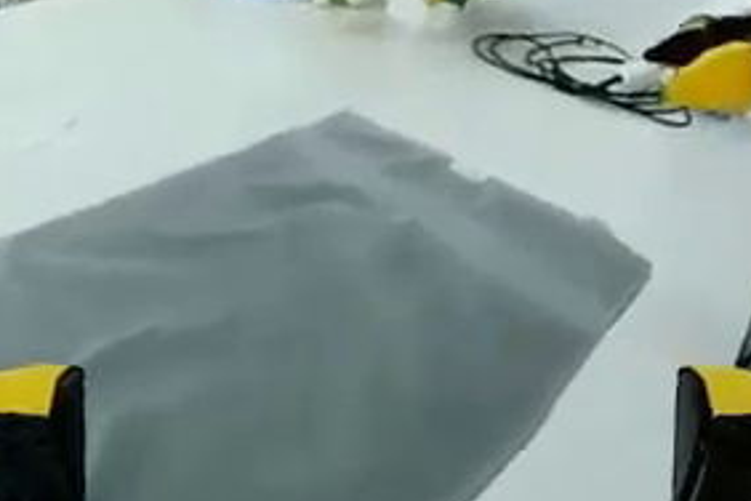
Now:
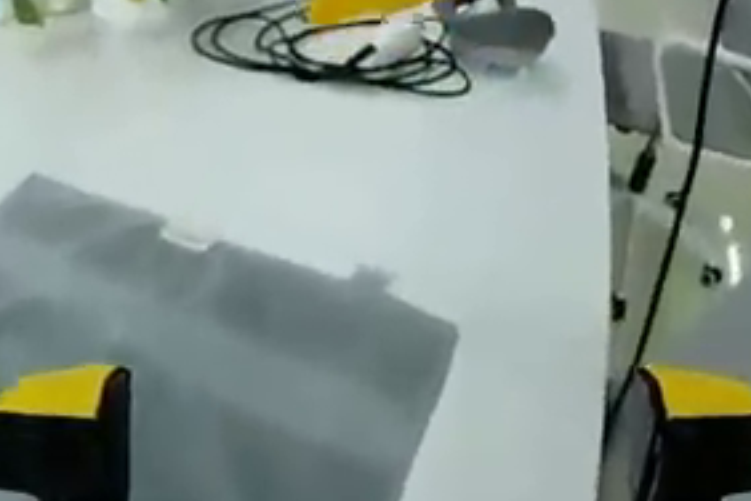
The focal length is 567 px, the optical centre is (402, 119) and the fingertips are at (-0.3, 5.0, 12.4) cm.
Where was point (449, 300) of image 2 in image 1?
[651, 249]
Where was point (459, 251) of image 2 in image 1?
[665, 223]
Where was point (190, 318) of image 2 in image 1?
[465, 219]
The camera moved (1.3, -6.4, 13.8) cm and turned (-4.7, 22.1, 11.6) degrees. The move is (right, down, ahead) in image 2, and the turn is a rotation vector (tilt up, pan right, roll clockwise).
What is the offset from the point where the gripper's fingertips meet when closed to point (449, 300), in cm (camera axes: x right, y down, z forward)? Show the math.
Same point in image 1: (651, 249)
Lens distortion: noticeable, but triangulation still works here
Corrected for the turn = (651, 249) rotated by (4.7, -22.1, -11.6) degrees = (432, 165)
Parallax in y = 165 - 300 = -135 px
Pixels from centre = 165 - 119 = 46 px
Depth = (focal length × move down - pixels from centre × move ahead) / parallax = (567 × (-6.4) - 46 × 13.8) / (-135) = (-3628.8 - 634.8) / (-135) = -4263.6 / (-135) = 31.6 cm
Right of the camera ≈ 2.7 cm
Down from the camera ≈ 10.5 cm
From the fingertips = (right, down, depth) - fingertips = (2.7, 10.5, 31.6) - (-0.3, 5.0, 12.4) = (3.0, 5.5, 19.2) cm
Would the fingertips close on that exact spot? no
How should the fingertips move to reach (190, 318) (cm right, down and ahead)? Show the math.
Same point in image 1: (465, 219)
Lens distortion: too large to triangulate
Depth ≈ 28.7 cm
Right of the camera ≈ -11.9 cm
Down from the camera ≈ 11.1 cm
From the fingertips = (right, down, depth) - fingertips = (-11.9, 11.1, 28.7) - (-0.3, 5.0, 12.4) = (-11.6, 6.1, 16.3) cm
Would the fingertips close on that exact spot? no
